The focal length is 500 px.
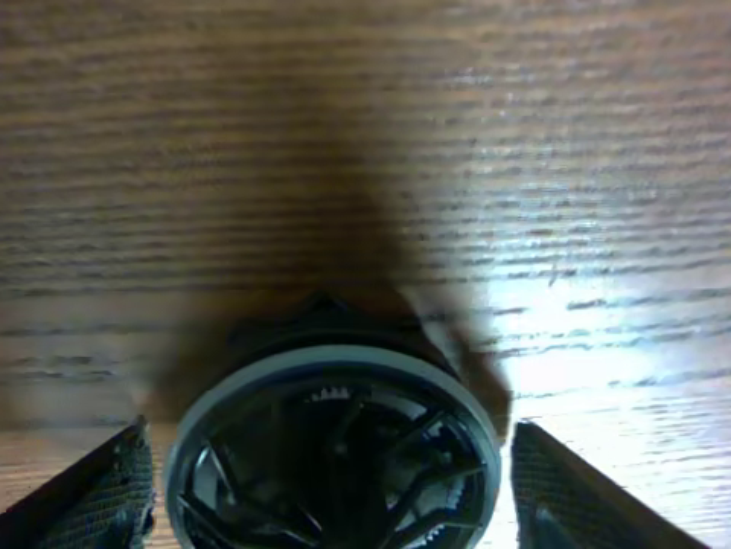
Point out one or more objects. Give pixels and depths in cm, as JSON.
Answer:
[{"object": "round dark toy", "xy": [334, 456], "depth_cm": 6.9}]

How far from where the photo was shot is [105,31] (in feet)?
0.222

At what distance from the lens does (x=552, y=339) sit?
97 mm

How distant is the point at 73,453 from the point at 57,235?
0.045 metres

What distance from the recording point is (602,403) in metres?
0.105

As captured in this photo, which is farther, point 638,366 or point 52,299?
point 638,366

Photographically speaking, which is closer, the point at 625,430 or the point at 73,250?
the point at 73,250

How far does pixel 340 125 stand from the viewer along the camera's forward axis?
0.253ft

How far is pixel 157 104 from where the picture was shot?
0.072 metres

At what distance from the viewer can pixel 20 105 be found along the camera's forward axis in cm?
6.9

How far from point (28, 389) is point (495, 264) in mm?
89

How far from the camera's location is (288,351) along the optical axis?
0.067 meters

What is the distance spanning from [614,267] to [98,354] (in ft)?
0.312

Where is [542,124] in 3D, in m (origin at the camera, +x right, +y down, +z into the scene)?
(0.028, -0.024, 0.082)

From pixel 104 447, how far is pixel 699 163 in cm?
11.0

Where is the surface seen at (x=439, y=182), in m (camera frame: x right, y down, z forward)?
(0.012, -0.015, 0.083)

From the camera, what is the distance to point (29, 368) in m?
0.085
